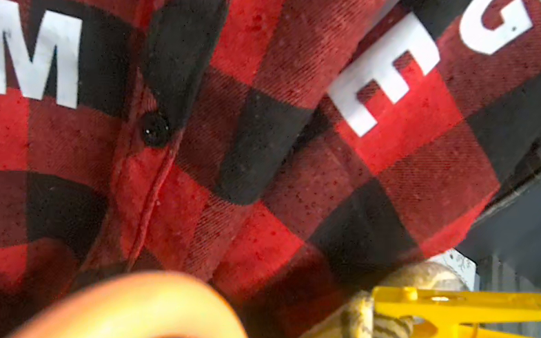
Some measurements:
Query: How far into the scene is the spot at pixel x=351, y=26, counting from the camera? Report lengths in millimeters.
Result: About 139 mm.
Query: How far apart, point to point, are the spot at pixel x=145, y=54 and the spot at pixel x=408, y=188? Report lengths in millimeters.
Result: About 112 mm.
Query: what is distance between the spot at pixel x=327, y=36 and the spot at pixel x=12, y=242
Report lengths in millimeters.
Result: About 167 mm.
